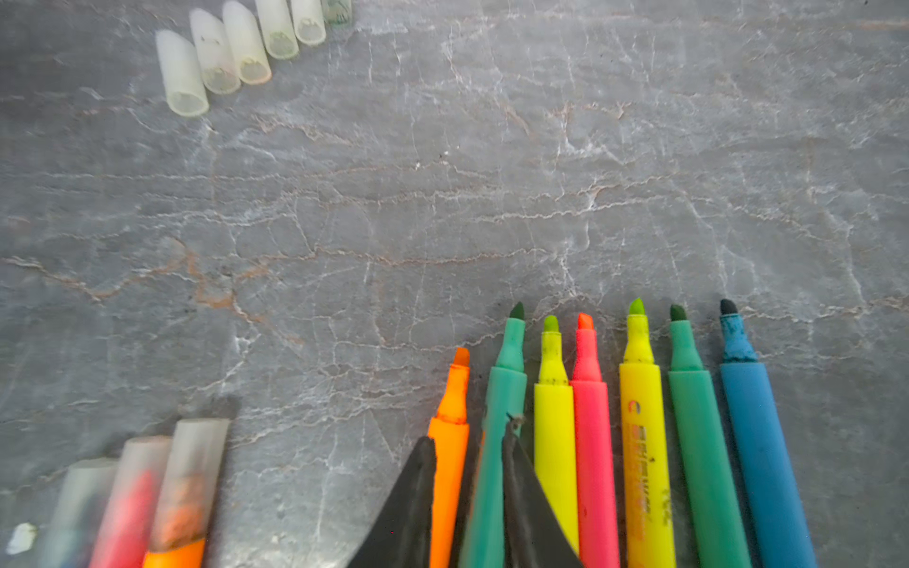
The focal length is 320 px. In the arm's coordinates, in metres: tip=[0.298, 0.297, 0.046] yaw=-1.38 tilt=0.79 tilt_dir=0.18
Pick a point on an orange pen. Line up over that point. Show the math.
Orange pen: pixel (450, 429)
Spot straight below the gripper: (461, 443)
Error right in the image ≈ -0.004 m
Error up in the image ≈ 0.005 m
Image right, in the arm's axes = (cos(yaw), sin(yaw)) = (cos(-1.38), sin(-1.38)) = (0.190, -0.982)
Image up, in the arm's axes = (-sin(yaw), cos(yaw)) = (0.982, 0.190)
Move = error right * image right + error up * image up = -0.004 * (0.190, -0.982) + 0.005 * (0.982, 0.190) = (0.004, 0.005) m
Goal = tip + move = (0.298, 0.297) + (0.004, 0.005) = (0.302, 0.302) m
Distance to move = sqrt(0.004^2 + 0.005^2) = 0.006 m
Lined up already (within 0.02 m)? 0.006 < 0.02, so yes
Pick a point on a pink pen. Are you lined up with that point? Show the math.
Pink pen: pixel (598, 527)
Spot straight below the gripper: (461, 443)
Error right in the image ≈ 0.047 m
Error up in the image ≈ -0.025 m
Image right, in the arm's axes = (cos(yaw), sin(yaw)) = (cos(-1.38), sin(-1.38)) = (0.190, -0.982)
Image up, in the arm's axes = (-sin(yaw), cos(yaw)) = (0.982, 0.190)
Move = error right * image right + error up * image up = 0.047 * (0.190, -0.982) + (-0.025) * (0.982, 0.190) = (-0.016, -0.051) m
Goal = tip + move = (0.298, 0.297) + (-0.016, -0.051) = (0.282, 0.246) m
Distance to move = sqrt((-0.016)^2 + (-0.051)^2) = 0.053 m
Lined up (within 0.02 m)? 0.053 >= 0.02, so no
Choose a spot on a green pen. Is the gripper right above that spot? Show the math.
Green pen: pixel (705, 456)
Spot straight below the gripper: (461, 443)
Error right in the image ≈ 0.092 m
Error up in the image ≈ -0.005 m
Image right, in the arm's axes = (cos(yaw), sin(yaw)) = (cos(-1.38), sin(-1.38)) = (0.190, -0.982)
Image up, in the arm's axes = (-sin(yaw), cos(yaw)) = (0.982, 0.190)
Move = error right * image right + error up * image up = 0.092 * (0.190, -0.982) + (-0.005) * (0.982, 0.190) = (0.013, -0.091) m
Goal = tip + move = (0.298, 0.297) + (0.013, -0.091) = (0.311, 0.206) m
Distance to move = sqrt(0.013^2 + (-0.091)^2) = 0.092 m
Lined up (within 0.02 m)? 0.092 >= 0.02, so no
